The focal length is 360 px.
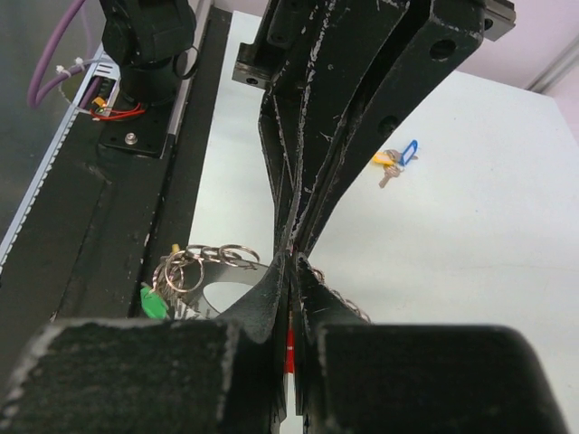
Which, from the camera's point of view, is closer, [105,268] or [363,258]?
[105,268]

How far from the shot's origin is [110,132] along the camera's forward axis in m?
0.421

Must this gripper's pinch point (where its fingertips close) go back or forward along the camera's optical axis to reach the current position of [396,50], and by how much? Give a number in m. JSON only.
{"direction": "back", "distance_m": 0.029}

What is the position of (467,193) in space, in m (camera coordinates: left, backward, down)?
(-0.270, -0.546, -0.040)

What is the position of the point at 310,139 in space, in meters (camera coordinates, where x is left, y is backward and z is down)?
(-0.007, -0.143, -0.032)

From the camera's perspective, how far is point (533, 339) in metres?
0.446

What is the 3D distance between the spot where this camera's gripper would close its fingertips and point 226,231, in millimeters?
268

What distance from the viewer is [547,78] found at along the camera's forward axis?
0.759 m

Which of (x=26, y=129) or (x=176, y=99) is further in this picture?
(x=176, y=99)

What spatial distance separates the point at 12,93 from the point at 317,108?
0.461 metres

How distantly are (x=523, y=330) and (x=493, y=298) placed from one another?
5.1cm

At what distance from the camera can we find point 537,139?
0.666 meters

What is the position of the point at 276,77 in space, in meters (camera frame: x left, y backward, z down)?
(0.008, -0.168, -0.068)

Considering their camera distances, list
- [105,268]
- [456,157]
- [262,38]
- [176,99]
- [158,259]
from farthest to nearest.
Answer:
[456,157] > [176,99] > [158,259] > [105,268] > [262,38]

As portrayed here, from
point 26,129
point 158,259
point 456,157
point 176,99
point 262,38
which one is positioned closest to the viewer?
point 262,38

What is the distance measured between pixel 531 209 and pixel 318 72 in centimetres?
58.2

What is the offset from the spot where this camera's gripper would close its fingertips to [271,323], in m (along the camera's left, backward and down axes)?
(0.004, 0.073, 0.006)

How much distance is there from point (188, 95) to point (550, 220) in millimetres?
596

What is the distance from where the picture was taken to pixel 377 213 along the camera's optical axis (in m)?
0.480

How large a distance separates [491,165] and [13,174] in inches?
26.53

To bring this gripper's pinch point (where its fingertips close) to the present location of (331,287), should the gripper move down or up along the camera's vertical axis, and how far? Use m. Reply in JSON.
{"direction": "down", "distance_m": 0.062}

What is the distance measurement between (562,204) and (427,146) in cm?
25.5

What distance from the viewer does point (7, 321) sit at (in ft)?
0.992

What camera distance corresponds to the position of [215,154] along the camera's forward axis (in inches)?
17.94

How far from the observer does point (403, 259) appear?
0.455 m

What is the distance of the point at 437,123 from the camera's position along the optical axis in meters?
0.609
